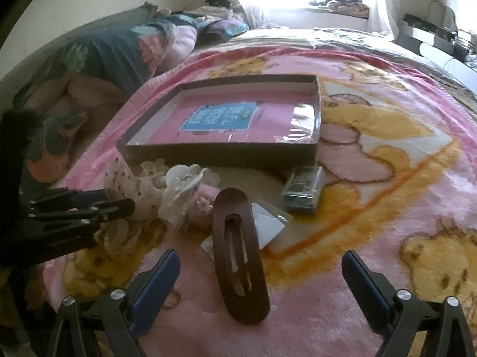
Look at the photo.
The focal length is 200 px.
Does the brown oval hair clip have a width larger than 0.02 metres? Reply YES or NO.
YES
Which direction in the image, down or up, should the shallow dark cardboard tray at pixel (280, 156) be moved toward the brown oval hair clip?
down
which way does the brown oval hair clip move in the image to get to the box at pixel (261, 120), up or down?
up
